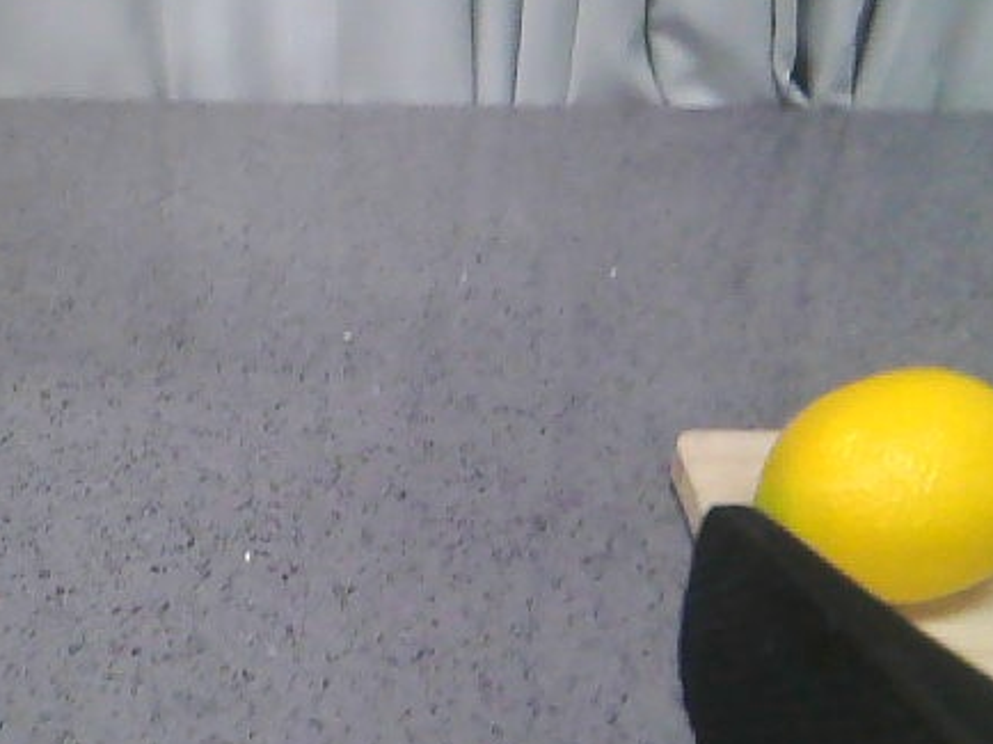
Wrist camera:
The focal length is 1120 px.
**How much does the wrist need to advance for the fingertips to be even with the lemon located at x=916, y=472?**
17.8 cm

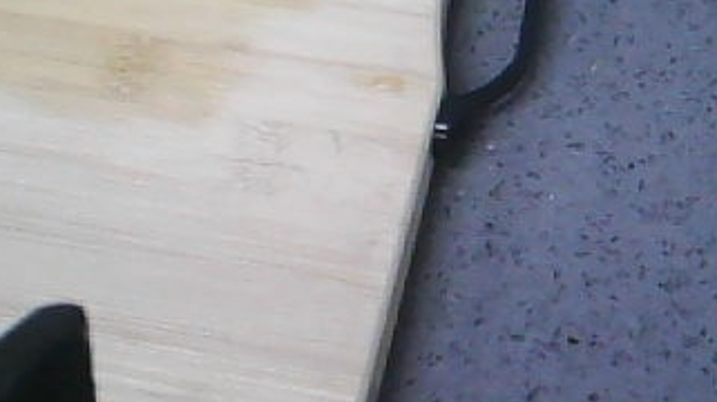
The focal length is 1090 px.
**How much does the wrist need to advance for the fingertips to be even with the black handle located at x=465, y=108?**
16.9 cm

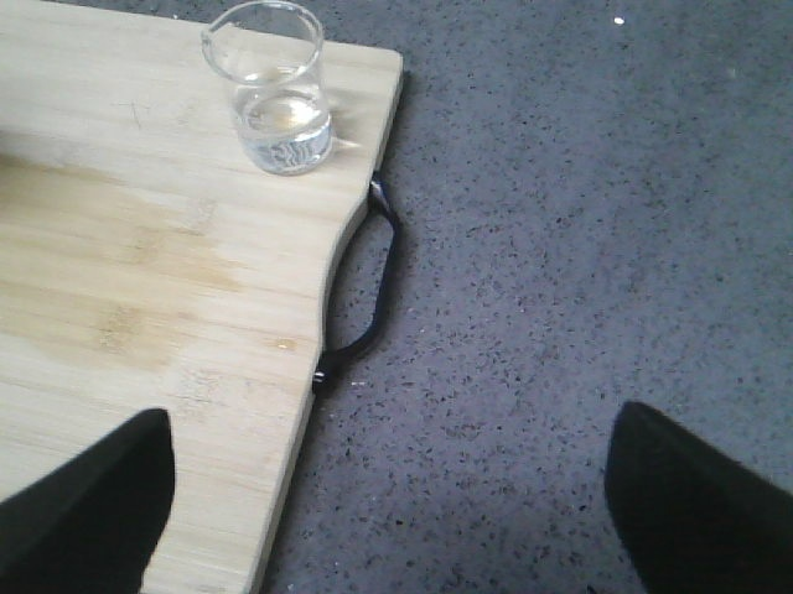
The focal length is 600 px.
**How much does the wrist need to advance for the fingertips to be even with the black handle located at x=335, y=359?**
12.2 cm

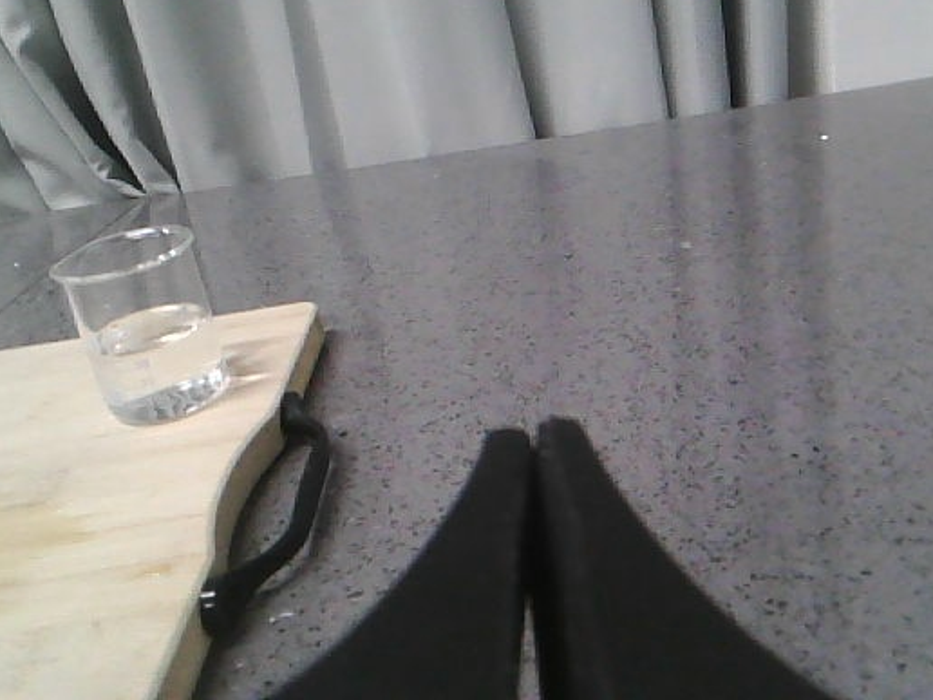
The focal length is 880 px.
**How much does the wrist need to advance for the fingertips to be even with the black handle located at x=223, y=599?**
9.3 cm

